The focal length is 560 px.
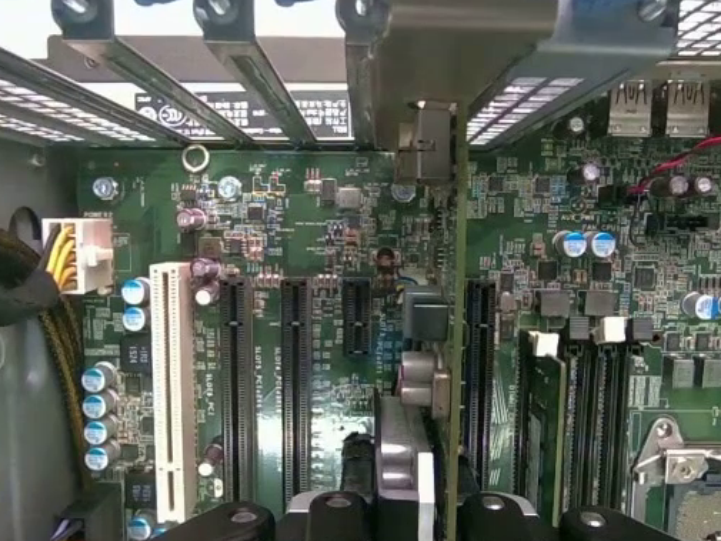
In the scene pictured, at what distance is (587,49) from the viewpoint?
80 millimetres

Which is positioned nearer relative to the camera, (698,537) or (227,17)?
(227,17)

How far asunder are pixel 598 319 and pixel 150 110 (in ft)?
0.497

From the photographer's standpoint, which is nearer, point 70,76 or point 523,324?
point 70,76

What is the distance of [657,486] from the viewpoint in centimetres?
19.4

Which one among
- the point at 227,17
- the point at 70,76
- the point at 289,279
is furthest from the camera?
the point at 289,279

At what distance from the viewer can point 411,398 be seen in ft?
0.440

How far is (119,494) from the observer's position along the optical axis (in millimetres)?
193

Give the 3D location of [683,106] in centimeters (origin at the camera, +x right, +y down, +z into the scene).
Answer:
(9.9, -5.0, 17.0)

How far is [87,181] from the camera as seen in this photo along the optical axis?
18.9 centimetres

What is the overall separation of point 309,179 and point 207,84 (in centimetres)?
7.8

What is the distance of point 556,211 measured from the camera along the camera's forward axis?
18.9cm

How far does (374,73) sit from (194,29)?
3.2cm

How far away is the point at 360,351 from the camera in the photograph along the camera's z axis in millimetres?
186

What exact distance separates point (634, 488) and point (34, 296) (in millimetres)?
201

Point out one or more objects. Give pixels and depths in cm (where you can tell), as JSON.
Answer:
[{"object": "gpu", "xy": [429, 360]}, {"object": "motherboard", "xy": [299, 219], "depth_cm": 19.0}, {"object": "white connector", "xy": [82, 253], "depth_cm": 17.0}]

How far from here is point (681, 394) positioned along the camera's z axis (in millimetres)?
192

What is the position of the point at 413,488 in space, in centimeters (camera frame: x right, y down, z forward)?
(1.0, 4.3, 11.0)
